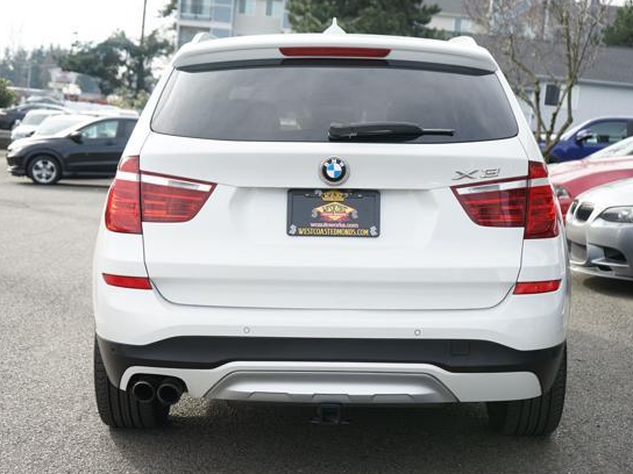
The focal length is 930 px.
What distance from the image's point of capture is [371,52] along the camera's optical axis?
369 cm

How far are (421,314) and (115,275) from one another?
1.15 meters

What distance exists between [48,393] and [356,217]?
227cm

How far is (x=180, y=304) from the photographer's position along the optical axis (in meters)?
3.42

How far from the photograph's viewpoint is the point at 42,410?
453 centimetres

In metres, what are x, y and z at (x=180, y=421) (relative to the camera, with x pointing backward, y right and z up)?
(-4.46, -0.65, -0.88)

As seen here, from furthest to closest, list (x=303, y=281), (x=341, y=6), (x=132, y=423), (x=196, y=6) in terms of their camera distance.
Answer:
(x=196, y=6) > (x=341, y=6) > (x=132, y=423) > (x=303, y=281)

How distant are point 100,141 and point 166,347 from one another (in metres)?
18.1

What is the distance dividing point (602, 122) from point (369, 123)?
1859 centimetres

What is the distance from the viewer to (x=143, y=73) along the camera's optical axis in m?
70.1

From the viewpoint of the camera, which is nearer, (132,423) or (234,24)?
(132,423)

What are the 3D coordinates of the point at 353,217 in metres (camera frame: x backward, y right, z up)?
(-3.40, 0.13, 0.07)

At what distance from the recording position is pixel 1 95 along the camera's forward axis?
4654 centimetres

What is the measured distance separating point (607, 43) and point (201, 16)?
1306 inches

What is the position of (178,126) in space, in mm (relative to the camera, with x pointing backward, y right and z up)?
(-3564, -528, 426)

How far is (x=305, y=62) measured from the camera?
3.70 m

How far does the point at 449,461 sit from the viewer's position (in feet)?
13.1

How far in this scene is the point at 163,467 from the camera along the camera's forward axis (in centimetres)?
383

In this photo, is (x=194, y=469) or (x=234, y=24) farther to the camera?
(x=234, y=24)

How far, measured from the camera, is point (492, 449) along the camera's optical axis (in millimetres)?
4151

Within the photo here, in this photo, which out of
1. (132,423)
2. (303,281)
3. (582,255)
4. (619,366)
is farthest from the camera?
(582,255)

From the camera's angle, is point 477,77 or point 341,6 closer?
point 477,77

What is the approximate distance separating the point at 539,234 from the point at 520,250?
0.11 meters
